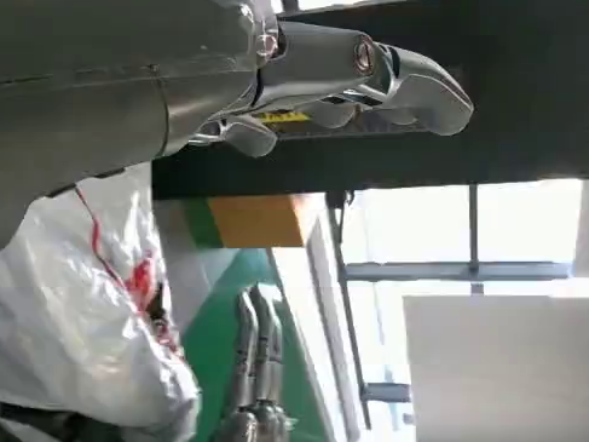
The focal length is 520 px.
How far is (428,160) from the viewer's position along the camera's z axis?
1.371ft

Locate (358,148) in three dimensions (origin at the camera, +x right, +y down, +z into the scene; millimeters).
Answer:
(54, -60, 431)

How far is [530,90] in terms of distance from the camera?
37.0cm

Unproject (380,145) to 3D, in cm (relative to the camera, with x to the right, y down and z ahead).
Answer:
(7.1, -6.1, 42.4)

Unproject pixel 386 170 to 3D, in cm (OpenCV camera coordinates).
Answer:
(7.8, -4.2, 43.3)

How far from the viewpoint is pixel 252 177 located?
47.3 cm

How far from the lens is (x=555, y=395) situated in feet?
10.493

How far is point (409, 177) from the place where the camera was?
430mm

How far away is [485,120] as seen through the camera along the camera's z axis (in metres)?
0.389

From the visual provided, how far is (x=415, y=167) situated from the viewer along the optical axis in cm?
42.4

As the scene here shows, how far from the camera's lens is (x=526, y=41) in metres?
0.357

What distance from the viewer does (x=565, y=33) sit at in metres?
0.347
